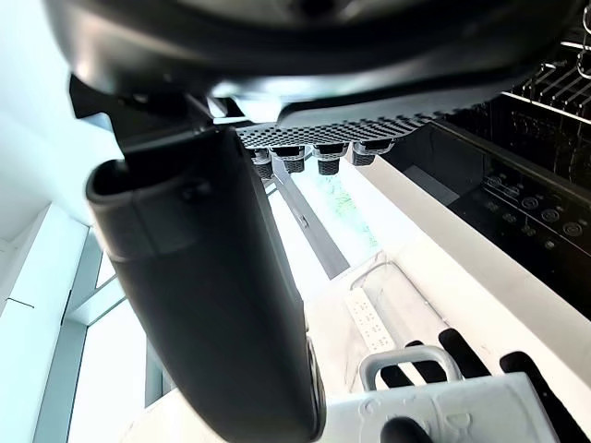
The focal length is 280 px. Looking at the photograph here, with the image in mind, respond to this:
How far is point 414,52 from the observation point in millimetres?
40

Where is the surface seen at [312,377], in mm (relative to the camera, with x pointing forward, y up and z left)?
(77, -42, -3)

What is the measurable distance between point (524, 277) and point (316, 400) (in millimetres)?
304

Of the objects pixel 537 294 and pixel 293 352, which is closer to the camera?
pixel 293 352

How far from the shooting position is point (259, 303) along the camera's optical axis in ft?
0.182

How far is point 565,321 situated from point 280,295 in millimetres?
314

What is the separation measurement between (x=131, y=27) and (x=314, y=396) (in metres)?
0.086

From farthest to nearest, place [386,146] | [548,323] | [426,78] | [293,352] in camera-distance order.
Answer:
[548,323] > [386,146] > [293,352] > [426,78]

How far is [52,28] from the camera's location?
1.56 inches

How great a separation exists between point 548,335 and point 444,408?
0.225 m

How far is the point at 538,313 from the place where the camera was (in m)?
0.268

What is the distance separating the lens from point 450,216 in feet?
1.173

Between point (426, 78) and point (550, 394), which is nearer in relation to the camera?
point (426, 78)

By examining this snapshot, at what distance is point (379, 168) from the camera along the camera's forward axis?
462 mm

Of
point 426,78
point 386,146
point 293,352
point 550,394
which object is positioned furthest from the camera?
point 550,394

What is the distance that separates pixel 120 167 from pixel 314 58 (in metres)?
0.036

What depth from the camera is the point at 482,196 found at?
40.7 centimetres

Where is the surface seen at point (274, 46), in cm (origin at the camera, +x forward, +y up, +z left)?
(3.9, 2.5, 0.4)

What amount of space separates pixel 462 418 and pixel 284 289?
0.437 feet

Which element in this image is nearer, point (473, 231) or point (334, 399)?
point (334, 399)

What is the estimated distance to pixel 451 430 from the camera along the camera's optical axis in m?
0.130

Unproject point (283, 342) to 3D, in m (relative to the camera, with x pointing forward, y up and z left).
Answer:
(0.061, -0.026, 0.004)

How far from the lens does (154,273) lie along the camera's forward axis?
0.159 ft
